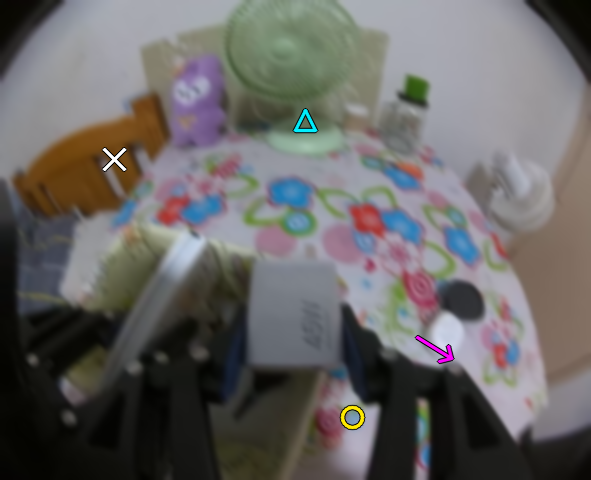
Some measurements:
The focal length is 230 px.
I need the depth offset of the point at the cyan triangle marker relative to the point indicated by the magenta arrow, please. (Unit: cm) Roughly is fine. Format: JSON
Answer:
{"value_cm": 23}
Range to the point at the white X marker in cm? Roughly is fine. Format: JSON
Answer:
{"value_cm": 50}
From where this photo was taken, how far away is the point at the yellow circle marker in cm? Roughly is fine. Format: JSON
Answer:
{"value_cm": 17}
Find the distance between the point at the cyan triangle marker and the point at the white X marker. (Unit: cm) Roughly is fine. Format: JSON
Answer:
{"value_cm": 58}
